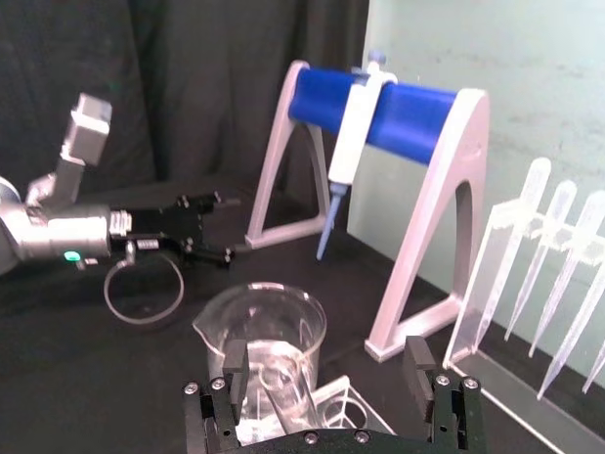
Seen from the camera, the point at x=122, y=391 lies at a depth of 360 mm.
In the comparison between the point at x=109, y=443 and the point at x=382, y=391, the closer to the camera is the point at x=109, y=443.
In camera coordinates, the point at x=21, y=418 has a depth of 330 mm.
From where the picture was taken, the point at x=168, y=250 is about 428 mm away.
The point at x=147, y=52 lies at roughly 725 mm from the camera.
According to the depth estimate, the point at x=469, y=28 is 711 mm from the camera.
